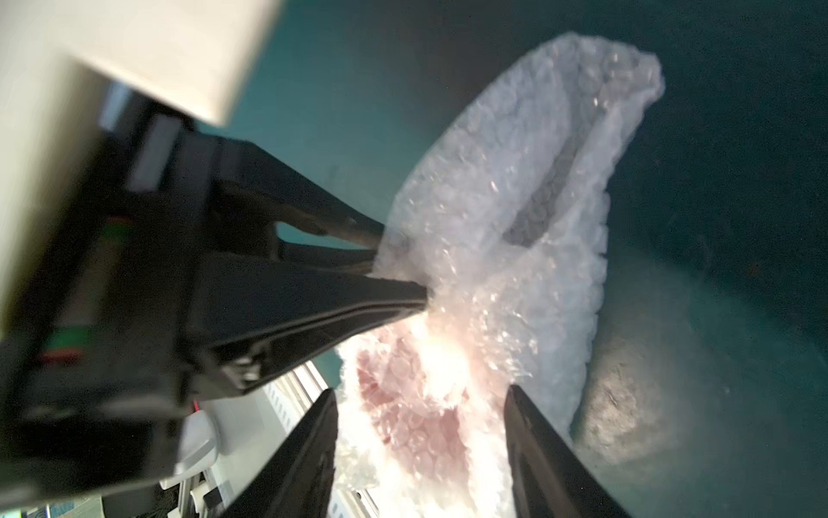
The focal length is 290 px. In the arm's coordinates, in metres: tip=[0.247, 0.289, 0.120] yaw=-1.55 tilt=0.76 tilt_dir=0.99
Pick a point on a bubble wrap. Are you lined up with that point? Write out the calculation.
Bubble wrap: pixel (467, 348)
Where the gripper would land, going straight down: (462, 378)
Gap right in the picture ≈ 0.002 m
Gap up in the picture ≈ 0.012 m
Picture right, in the arm's axes = (cos(yaw), sin(yaw)) = (cos(-1.55), sin(-1.55)) = (0.021, -1.000)
Picture up, in the arm's axes = (-sin(yaw), cos(yaw)) = (1.000, 0.021)
Move = gap right × picture right + gap up × picture up = 0.002 × (0.021, -1.000) + 0.012 × (1.000, 0.021) = (0.012, -0.002) m
Goal = tip + move = (0.247, 0.289) + (0.012, -0.002) = (0.259, 0.287) m
Distance to move = √(0.012² + (-0.002)²) = 0.012 m
Lined up (within 0.02 m)? 0.012 < 0.02, so yes
